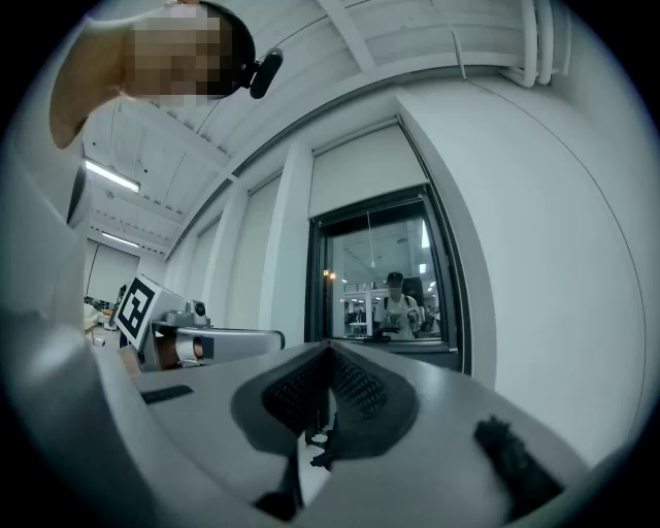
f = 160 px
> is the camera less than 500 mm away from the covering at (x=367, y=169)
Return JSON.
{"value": false}
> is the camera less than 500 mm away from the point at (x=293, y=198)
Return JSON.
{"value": false}
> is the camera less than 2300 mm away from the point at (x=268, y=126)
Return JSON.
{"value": true}
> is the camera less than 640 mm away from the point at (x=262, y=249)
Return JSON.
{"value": false}
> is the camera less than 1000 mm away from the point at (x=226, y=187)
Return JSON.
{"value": false}
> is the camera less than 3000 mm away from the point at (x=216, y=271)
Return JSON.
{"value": true}
